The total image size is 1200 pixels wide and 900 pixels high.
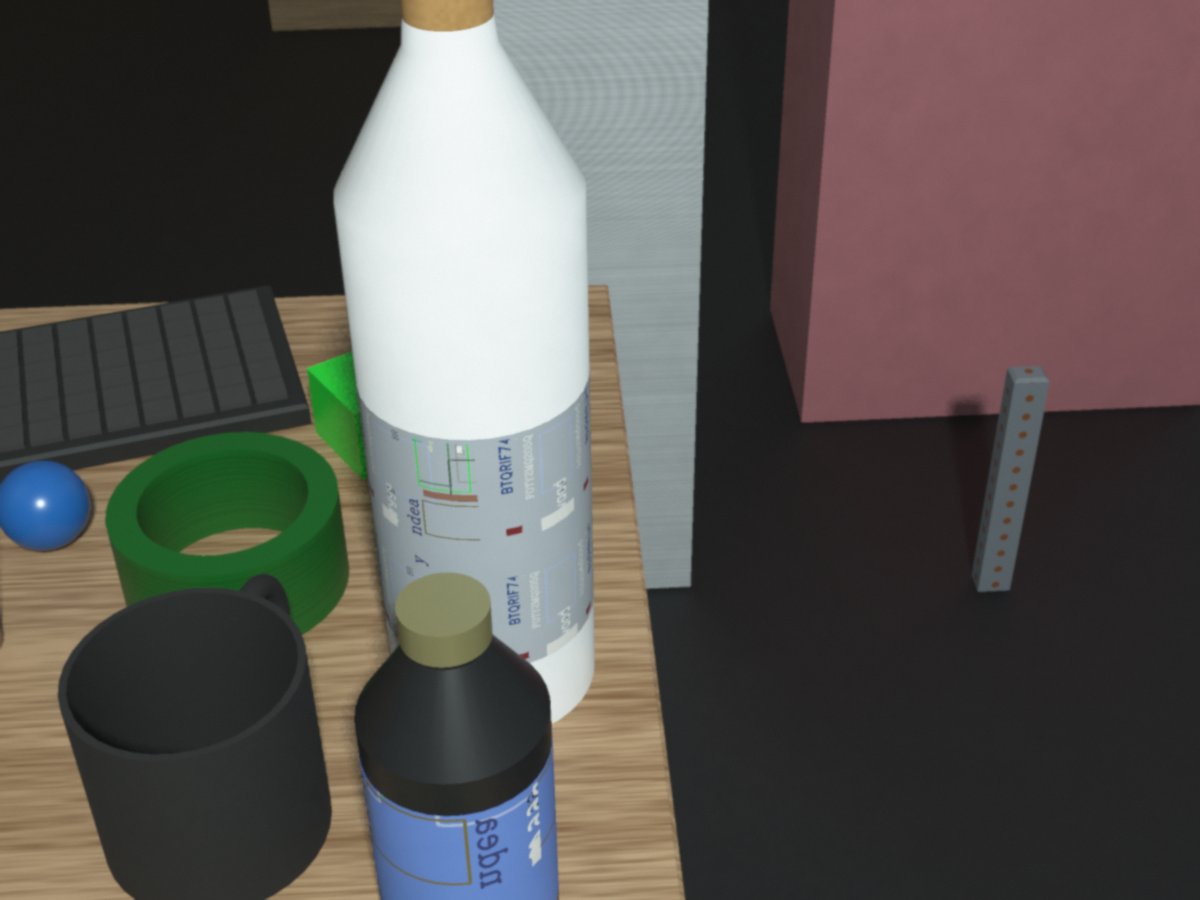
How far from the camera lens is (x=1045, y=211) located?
2156 millimetres

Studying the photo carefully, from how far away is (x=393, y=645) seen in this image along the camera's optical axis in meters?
0.663

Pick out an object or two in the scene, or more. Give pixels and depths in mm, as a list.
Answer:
- mug [190,700]: 641 mm
- bottle [457,755]: 502 mm

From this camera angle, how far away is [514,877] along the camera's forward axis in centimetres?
54.0

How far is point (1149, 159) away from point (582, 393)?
1.734 metres

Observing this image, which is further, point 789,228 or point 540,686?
point 789,228

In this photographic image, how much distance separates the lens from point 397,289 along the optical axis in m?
0.536

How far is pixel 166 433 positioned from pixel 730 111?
253.0 cm

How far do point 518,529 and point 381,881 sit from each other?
0.136 meters

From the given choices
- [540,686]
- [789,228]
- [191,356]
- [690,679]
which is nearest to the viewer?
[540,686]

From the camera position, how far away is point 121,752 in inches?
21.45

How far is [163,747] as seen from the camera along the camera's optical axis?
64.6 cm

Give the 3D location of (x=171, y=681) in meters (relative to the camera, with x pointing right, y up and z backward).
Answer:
(-0.170, -0.092, -0.631)

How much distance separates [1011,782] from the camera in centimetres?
179.5

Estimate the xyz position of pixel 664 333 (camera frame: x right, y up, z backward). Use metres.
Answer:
(0.074, 0.133, -1.824)

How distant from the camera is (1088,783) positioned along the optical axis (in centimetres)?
179.2

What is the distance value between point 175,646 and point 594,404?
0.985ft

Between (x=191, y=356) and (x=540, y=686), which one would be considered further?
(x=191, y=356)
